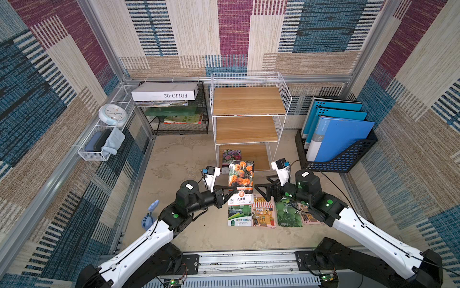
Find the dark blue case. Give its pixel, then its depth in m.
(98, 140), 0.662 m
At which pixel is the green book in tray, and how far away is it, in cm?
(190, 110), 103.3 cm
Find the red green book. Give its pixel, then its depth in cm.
(191, 119), 102.8 cm
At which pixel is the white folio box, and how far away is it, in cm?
(143, 91), 84.1 cm
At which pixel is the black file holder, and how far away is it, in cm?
(344, 160), 94.0 cm
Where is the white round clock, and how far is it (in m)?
(113, 115), 0.765 m
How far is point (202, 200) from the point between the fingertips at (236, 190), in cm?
14.4
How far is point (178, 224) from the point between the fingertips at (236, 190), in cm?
24.9
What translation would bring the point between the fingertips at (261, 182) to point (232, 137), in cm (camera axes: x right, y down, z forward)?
-11.7, -19.0, 13.5
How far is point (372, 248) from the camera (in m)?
0.465
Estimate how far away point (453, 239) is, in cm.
55.5
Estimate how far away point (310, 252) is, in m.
0.770
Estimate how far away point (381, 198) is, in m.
0.820
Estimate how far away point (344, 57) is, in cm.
89.8
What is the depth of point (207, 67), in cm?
92.0
